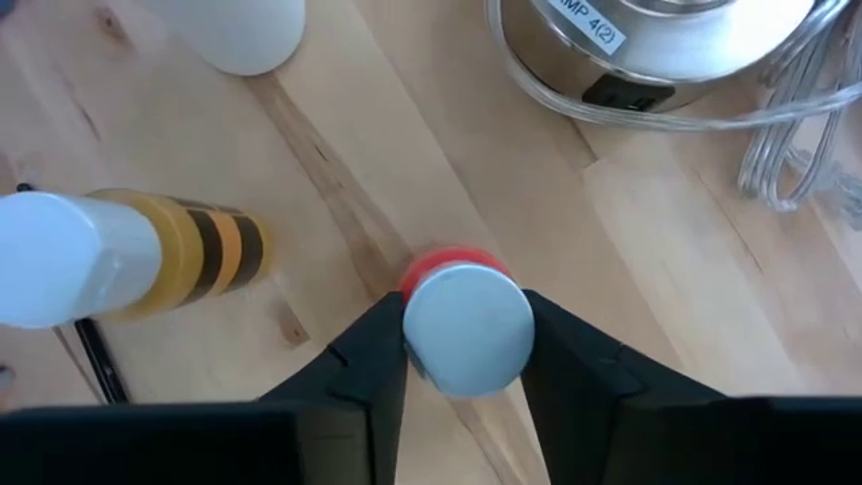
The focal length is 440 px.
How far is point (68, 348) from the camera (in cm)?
17.9
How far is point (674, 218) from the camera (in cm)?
19.2
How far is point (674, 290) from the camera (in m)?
0.192
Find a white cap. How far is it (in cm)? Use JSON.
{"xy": [78, 241], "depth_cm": 8.4}
